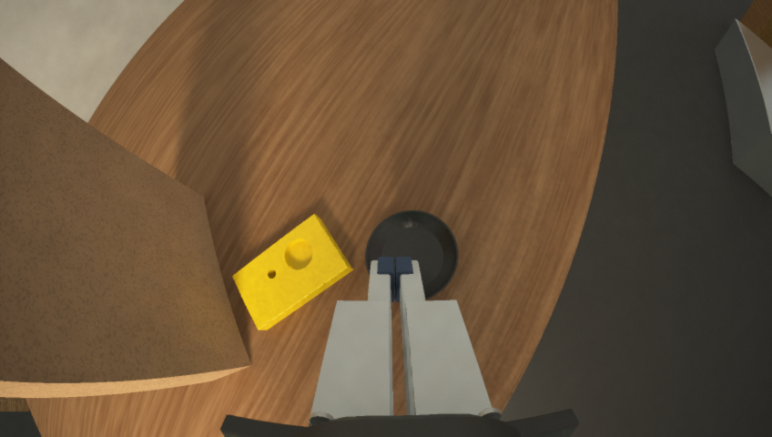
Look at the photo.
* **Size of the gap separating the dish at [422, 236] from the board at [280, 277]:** 1.0 centimetres
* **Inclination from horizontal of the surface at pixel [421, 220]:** 41°
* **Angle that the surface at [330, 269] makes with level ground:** 0°
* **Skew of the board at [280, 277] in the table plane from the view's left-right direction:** 35°
